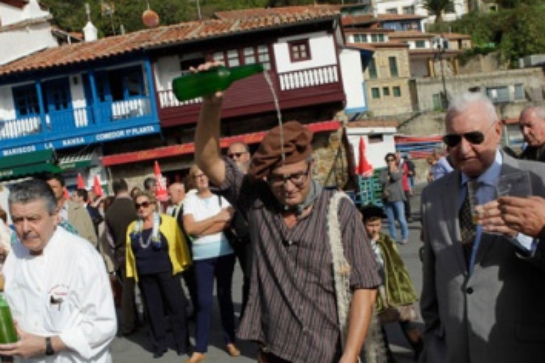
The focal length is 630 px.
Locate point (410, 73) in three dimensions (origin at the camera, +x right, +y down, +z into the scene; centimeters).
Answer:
(1125, -884, 5256)

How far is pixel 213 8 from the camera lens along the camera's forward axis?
181ft

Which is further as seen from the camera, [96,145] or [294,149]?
[96,145]

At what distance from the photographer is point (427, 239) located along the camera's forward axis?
264 centimetres

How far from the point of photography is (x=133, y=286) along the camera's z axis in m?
7.84

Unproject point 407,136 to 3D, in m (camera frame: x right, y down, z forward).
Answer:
(8.81, -2.95, 41.94)

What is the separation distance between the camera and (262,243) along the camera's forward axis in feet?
9.76

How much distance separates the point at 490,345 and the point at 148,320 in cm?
512

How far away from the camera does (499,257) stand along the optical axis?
2322 mm

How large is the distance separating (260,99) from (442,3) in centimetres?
4359

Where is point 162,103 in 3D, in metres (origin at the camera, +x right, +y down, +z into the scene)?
(-4.47, -3.14, 25.73)

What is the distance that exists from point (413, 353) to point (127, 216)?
389cm

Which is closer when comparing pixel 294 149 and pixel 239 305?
pixel 294 149

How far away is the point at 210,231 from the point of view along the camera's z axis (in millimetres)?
5822

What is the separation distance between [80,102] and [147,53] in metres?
3.74

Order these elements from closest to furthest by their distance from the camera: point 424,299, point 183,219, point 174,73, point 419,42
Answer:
point 424,299
point 183,219
point 174,73
point 419,42

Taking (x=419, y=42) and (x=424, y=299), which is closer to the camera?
(x=424, y=299)

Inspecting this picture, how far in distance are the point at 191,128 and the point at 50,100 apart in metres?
6.31

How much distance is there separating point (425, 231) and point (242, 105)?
22834 mm

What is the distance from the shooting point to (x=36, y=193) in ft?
9.99

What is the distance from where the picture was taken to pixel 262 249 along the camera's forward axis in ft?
9.76

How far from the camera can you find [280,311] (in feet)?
9.50

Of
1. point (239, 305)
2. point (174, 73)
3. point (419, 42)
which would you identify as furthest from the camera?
point (419, 42)
